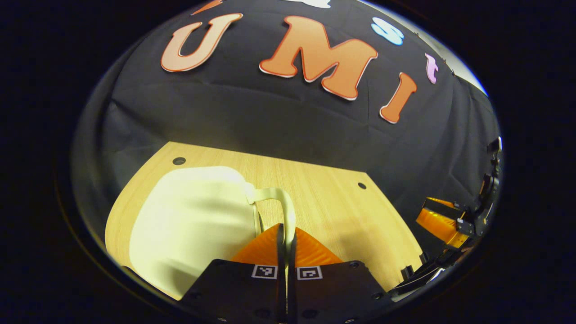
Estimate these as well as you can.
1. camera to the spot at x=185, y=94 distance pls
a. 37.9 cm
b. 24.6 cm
a. 37.9 cm
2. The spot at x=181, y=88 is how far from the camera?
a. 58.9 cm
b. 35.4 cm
b. 35.4 cm
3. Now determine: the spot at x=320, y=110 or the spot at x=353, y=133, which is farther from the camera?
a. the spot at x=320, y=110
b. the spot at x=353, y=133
b. the spot at x=353, y=133
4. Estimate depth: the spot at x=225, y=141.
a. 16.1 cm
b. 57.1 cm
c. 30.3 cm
b. 57.1 cm
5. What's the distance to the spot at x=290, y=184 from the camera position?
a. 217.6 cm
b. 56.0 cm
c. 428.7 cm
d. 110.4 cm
b. 56.0 cm
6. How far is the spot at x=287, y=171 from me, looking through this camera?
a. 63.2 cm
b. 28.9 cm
a. 63.2 cm
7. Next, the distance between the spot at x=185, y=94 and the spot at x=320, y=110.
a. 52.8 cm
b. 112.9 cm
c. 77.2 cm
a. 52.8 cm
